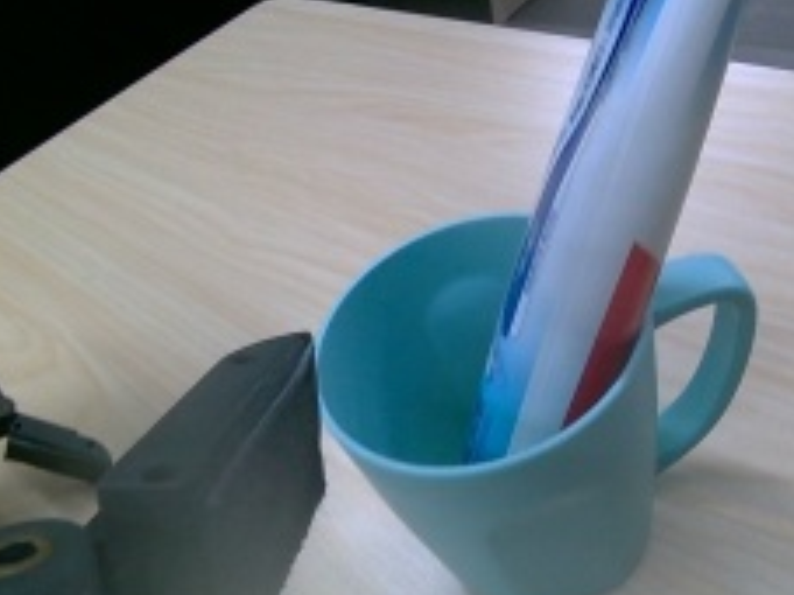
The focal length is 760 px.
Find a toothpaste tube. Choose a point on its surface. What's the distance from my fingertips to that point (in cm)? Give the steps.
Where the fingertips would meet: at (572, 390), depth ≈ 11.2 cm
Toothpaste tube: at (624, 159), depth ≈ 14.5 cm
Ahead = object depth - fingertip depth = 14.5 - 11.2 = 3.3 cm
Right of the fingertips ≈ 1.3 cm
Down from the fingertips ≈ -4.2 cm
Distance = sqrt(ahead^2 + right^2 + down^2) = sqrt(3.3^2 + 1.3^2 + (-4.2)^2) = 5.5 cm
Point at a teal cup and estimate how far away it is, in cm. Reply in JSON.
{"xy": [533, 519], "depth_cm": 18.3}
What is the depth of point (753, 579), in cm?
23.4
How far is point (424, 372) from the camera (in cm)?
24.1
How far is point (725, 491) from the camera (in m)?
0.256
